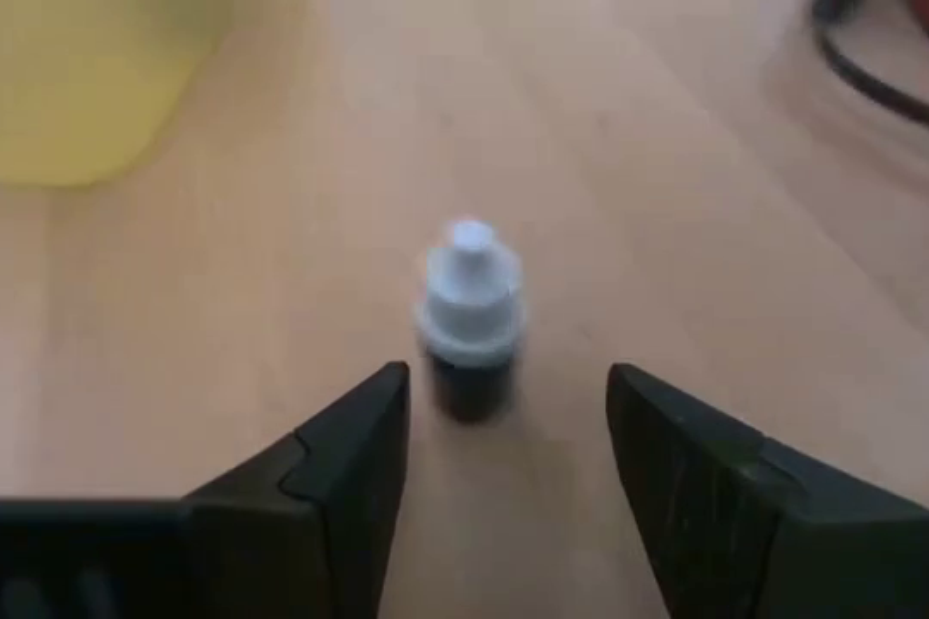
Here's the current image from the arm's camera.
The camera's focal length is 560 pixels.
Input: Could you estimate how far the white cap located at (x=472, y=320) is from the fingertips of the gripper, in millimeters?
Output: 34
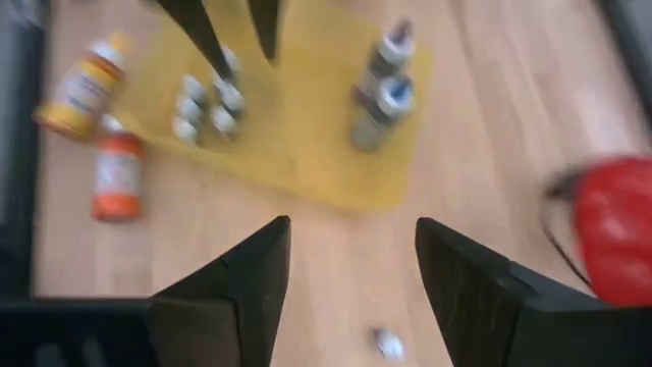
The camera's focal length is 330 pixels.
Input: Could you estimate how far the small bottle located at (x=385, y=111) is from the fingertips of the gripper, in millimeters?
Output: 195
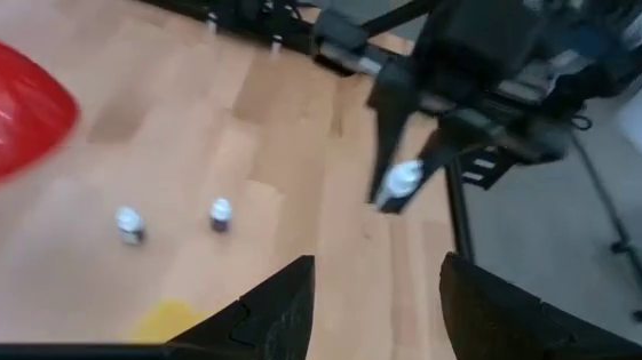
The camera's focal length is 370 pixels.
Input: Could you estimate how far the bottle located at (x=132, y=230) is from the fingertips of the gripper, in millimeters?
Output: 319
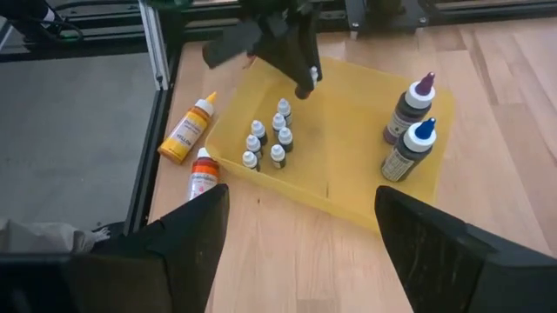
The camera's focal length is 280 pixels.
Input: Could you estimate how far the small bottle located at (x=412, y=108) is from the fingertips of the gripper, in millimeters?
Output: 254
